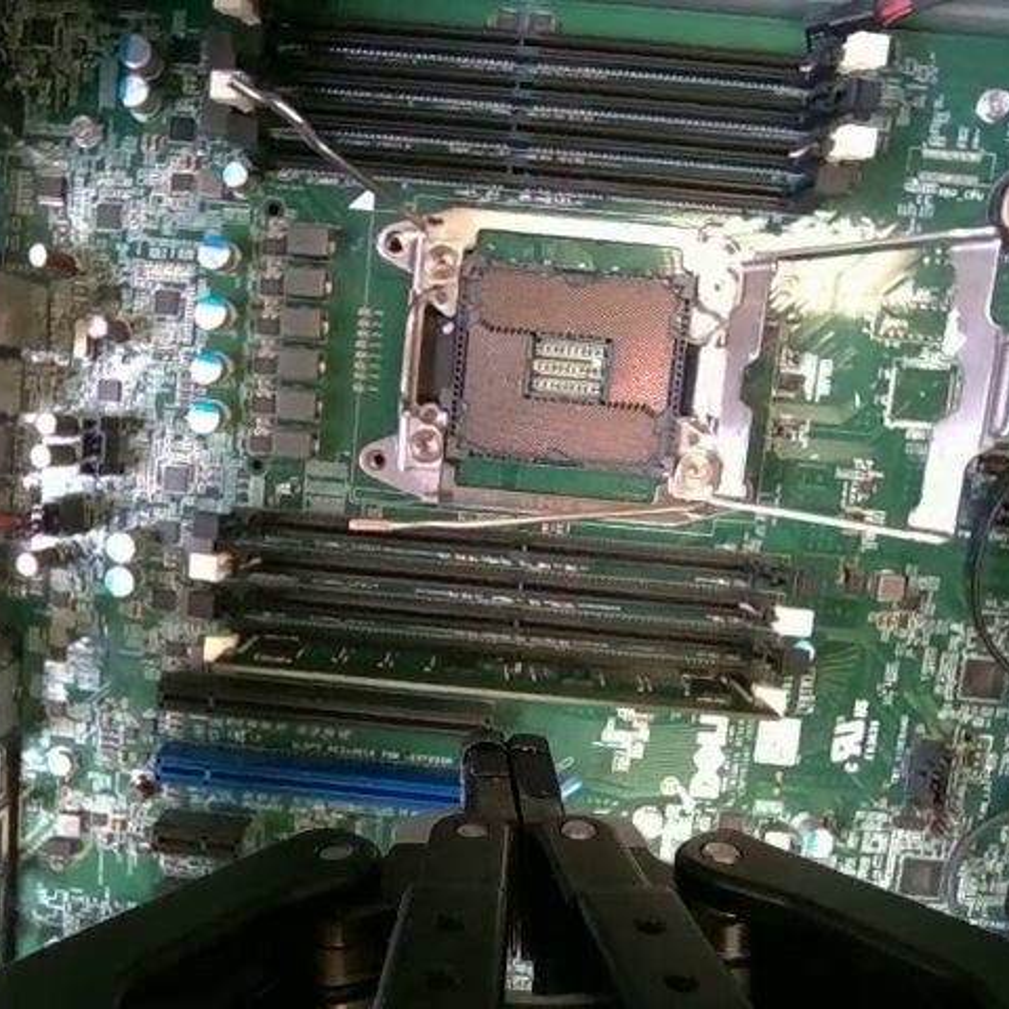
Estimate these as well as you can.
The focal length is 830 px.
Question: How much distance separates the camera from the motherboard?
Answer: 0.213 m.

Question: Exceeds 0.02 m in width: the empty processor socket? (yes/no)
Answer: Yes.

